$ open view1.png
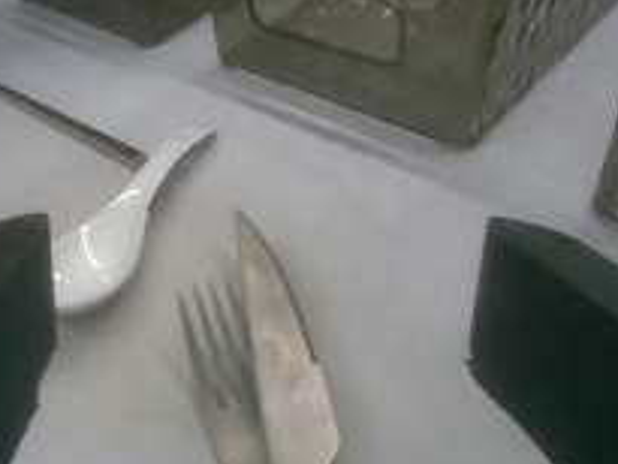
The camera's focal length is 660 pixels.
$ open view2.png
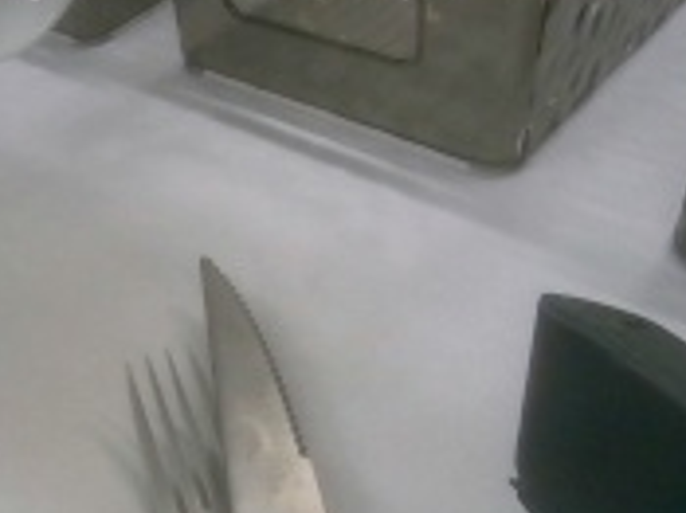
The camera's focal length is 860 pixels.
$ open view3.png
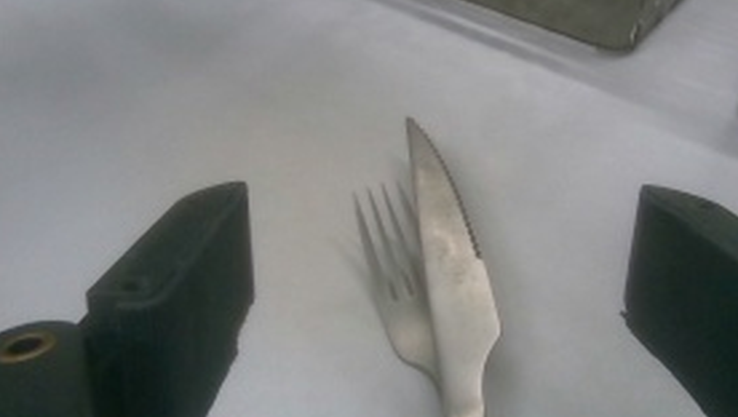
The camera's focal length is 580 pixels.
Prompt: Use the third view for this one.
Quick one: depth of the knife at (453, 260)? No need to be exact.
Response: 19 cm.

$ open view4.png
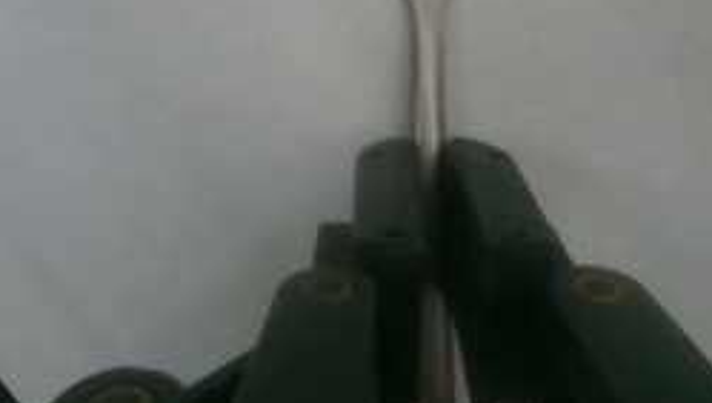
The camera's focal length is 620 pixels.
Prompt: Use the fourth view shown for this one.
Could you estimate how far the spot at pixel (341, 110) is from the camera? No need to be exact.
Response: 11 cm.

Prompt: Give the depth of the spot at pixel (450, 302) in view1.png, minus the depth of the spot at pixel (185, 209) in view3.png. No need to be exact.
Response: 15 cm.

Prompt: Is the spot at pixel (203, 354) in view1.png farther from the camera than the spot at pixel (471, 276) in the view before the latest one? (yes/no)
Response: Yes.

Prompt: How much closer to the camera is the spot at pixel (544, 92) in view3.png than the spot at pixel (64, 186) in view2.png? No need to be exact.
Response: 4 cm.

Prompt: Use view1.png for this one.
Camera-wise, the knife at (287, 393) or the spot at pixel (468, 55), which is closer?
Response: The knife at (287, 393).

